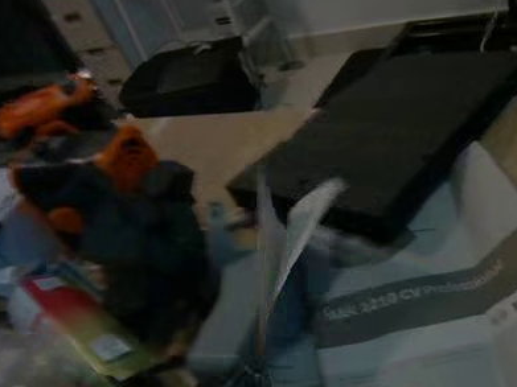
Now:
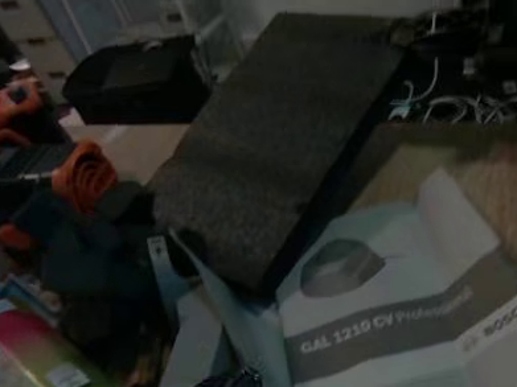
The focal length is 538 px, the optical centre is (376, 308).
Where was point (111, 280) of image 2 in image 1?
[148, 254]
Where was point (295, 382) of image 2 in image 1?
[319, 349]
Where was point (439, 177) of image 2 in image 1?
[473, 150]
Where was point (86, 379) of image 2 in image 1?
[126, 348]
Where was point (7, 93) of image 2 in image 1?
[59, 87]
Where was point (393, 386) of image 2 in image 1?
[420, 355]
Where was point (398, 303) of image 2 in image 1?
[428, 274]
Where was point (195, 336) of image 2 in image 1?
[225, 306]
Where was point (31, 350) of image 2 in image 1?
[75, 323]
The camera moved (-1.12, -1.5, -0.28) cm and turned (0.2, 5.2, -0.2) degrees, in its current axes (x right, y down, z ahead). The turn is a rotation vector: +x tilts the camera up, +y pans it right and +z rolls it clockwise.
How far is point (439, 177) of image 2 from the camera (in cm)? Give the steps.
In image 1: (473, 150)
Lens distortion: small
Without the rotation = (473, 150) rotated by (-0.2, -5.2, 0.2) degrees = (424, 154)
Shift in y = 154 - 177 = -23 px
Pixels from centre = 154 - 308 = -154 px
Depth = (focal length * move down - pixels from centre * move ahead) / shift = (538 * (-1.5) - (-154) * (-0.28)) / (-23) = (-807 - 43.12) / (-23) = -850.12 / (-23) = 37.0 cm
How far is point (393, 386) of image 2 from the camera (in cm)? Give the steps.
In image 1: (420, 355)
Lens distortion: small
Without the rotation = (420, 355) rotated by (-0.2, -5.2, 0.2) degrees = (371, 357)
Shift in y = 357 - 386 = -29 px
Pixels from centre = 357 - 308 = 49 px
Depth = (focal length * move down - pixels from centre * move ahead) / shift = (538 * (-1.5) - 49 * (-0.28)) / (-29) = (-807 - (-13.72)) / (-29) = -793.28 / (-29) = 27.4 cm
